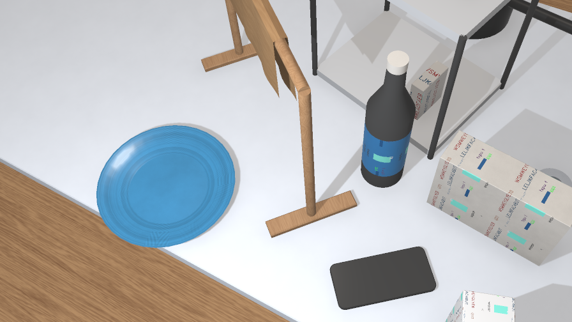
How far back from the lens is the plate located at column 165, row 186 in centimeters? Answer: 107.8 centimetres
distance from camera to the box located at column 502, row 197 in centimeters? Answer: 88.3 centimetres
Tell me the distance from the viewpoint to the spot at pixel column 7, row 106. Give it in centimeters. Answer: 120.5 centimetres
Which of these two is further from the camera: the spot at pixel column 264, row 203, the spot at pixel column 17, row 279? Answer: the spot at pixel column 17, row 279
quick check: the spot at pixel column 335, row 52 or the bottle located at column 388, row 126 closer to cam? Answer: the bottle located at column 388, row 126
